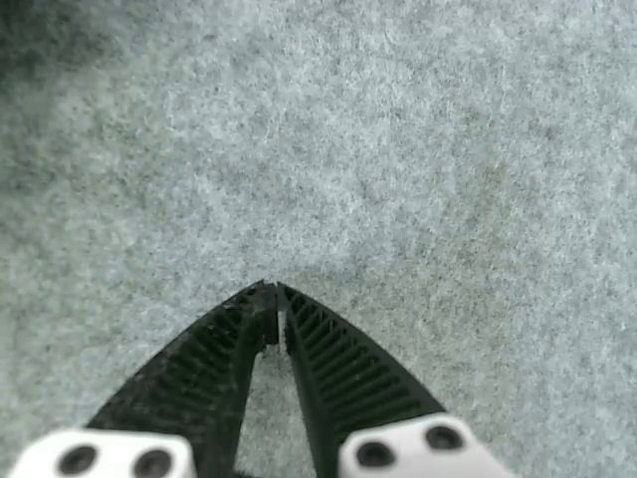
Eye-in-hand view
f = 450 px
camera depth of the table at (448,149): 173 mm
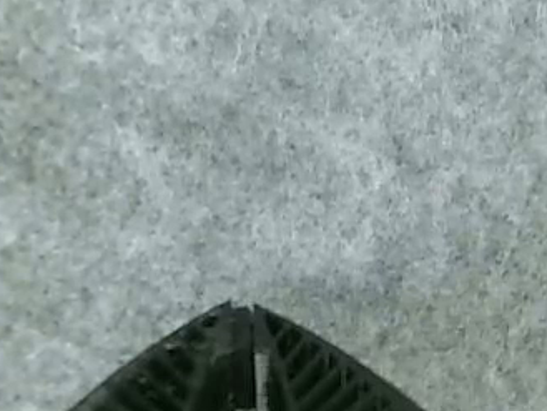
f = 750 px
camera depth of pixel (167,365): 114 mm
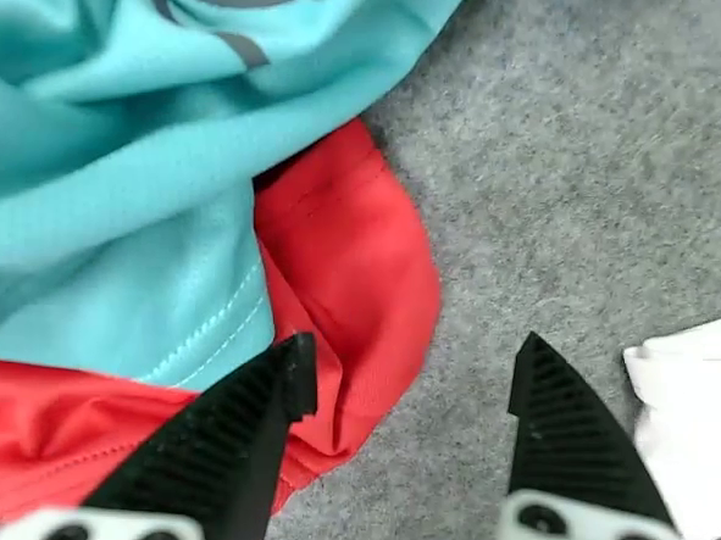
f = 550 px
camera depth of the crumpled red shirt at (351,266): 165 mm
